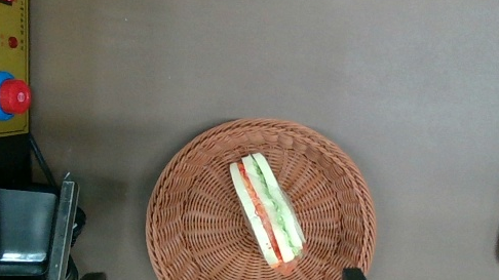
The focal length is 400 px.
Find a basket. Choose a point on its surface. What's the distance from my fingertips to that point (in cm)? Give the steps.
Where the fingertips would meet: pixel (250, 269), depth ≈ 16.3 cm
Basket: pixel (194, 269), depth ≈ 54.6 cm
Forward = object depth - fingertip depth = 54.6 - 16.3 = 38.3 cm
Right of the fingertips ≈ -10.5 cm
Down from the fingertips ≈ 12.3 cm
Straight-line distance = sqrt(forward^2 + right^2 + down^2) = sqrt(38.3^2 + (-10.5)^2 + 12.3^2) = 41.6 cm
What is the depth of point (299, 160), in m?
0.532
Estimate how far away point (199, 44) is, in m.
0.532
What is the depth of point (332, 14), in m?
0.530
